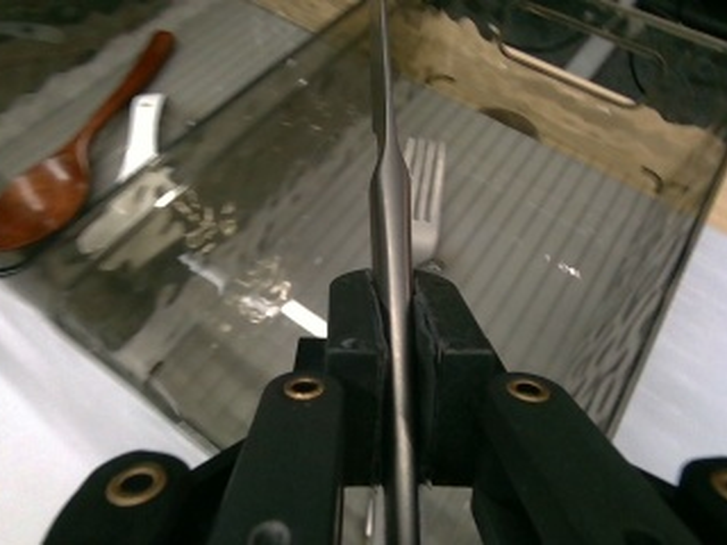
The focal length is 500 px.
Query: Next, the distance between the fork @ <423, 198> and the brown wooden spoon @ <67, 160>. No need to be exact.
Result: 19 centimeters
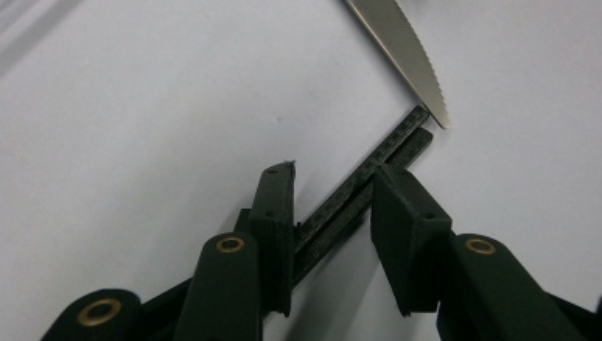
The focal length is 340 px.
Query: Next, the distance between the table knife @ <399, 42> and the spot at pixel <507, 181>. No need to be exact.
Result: 7 centimeters
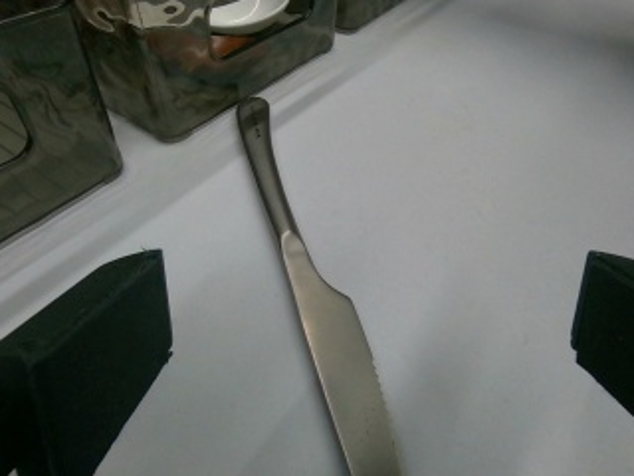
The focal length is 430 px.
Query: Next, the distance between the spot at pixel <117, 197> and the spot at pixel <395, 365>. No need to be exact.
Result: 14 centimeters
